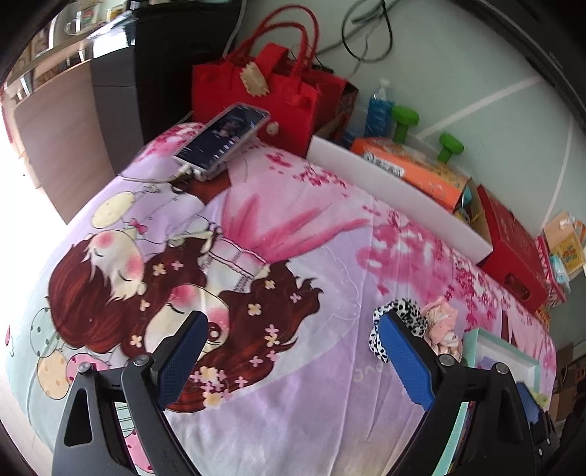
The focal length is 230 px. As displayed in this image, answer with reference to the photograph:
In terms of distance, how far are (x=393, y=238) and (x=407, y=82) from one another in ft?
1.52

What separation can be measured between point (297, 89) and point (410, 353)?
39.9cm

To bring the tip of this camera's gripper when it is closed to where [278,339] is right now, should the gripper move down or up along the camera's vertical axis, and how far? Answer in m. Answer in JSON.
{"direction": "down", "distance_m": 0.048}

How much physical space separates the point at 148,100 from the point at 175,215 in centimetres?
33.7

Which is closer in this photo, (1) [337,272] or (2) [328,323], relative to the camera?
(2) [328,323]

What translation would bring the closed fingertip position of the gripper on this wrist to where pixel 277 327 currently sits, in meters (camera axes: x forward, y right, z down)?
(0.076, -0.014, 0.037)

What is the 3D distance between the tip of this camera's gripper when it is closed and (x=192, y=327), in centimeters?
6.0

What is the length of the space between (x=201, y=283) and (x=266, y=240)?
89 mm

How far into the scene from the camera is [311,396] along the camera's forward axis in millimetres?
175

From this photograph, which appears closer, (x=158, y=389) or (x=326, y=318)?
(x=158, y=389)

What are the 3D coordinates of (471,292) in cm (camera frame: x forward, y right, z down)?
(28.5, 30.2, 6.7)

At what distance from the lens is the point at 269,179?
1.033 feet

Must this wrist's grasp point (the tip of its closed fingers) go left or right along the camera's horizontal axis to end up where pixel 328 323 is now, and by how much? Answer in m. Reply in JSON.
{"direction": "right", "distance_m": 0.037}

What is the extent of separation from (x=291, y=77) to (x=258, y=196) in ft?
0.76

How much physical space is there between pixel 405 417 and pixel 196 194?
37.0 centimetres

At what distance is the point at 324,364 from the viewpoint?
0.637 feet

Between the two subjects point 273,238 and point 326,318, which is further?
point 273,238

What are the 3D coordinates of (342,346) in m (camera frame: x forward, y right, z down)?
(0.208, 0.051, 0.094)

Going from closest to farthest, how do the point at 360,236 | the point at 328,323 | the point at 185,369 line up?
1. the point at 185,369
2. the point at 328,323
3. the point at 360,236

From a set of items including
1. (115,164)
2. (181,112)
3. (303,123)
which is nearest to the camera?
(303,123)

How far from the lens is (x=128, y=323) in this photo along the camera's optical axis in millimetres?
172

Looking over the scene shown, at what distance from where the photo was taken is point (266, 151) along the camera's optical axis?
35.6cm

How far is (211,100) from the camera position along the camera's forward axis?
1.233 ft

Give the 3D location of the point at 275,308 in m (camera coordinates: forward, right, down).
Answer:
(0.216, -0.016, 0.055)

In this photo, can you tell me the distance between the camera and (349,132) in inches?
21.11

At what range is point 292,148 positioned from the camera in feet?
1.28

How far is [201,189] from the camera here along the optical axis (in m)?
0.28
